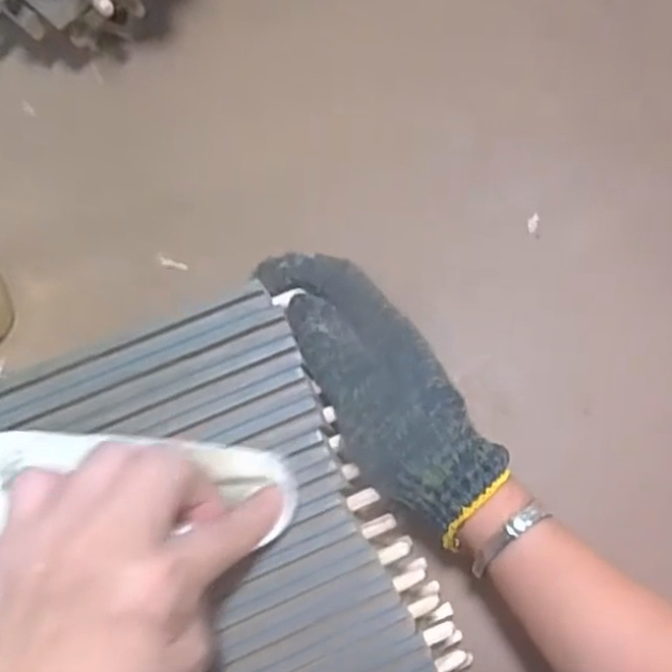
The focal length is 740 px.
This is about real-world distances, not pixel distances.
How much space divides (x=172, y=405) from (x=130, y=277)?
6.15 inches

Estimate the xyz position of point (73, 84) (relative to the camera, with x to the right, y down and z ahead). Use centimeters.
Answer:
(-15.2, -14.6, 53.9)

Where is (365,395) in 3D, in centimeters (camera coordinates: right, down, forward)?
(1.6, 3.1, 35.2)

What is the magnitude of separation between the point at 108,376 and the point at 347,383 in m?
0.111

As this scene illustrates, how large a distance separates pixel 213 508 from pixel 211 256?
8.41 inches

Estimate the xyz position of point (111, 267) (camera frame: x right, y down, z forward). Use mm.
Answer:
(-130, -34, 507)

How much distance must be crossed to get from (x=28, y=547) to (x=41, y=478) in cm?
3.0

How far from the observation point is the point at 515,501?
13.53 inches

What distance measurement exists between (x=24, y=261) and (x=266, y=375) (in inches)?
8.90

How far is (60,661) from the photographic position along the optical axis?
0.865 feet

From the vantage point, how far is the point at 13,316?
1.667 feet

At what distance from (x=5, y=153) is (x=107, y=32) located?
3.86 inches

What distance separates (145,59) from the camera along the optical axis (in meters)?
0.536

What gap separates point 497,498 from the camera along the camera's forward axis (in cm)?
34.6

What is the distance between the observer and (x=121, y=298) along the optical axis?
0.500 metres

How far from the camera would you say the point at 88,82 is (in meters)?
0.538

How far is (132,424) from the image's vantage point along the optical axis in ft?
1.207

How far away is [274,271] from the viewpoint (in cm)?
39.6
